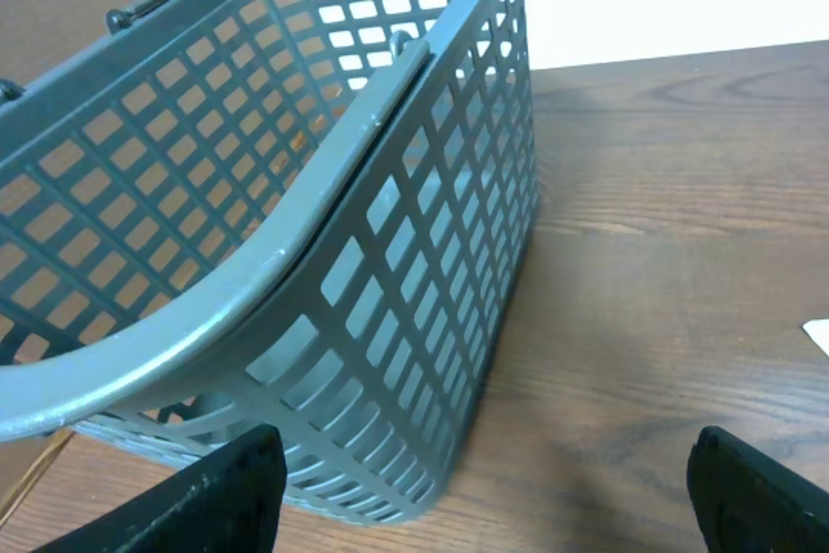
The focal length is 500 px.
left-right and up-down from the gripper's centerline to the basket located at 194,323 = left by 7 cm, up by 1 cm
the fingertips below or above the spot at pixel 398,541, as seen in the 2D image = above
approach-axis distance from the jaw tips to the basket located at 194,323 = 3 cm
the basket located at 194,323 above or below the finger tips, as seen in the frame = above
